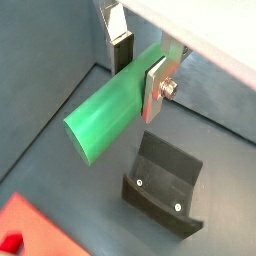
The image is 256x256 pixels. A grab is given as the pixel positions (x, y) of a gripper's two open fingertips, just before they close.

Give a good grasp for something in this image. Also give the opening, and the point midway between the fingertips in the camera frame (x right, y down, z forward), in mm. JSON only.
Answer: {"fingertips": [[147, 225], [160, 197]], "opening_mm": 42, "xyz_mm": [48, 101, 258]}

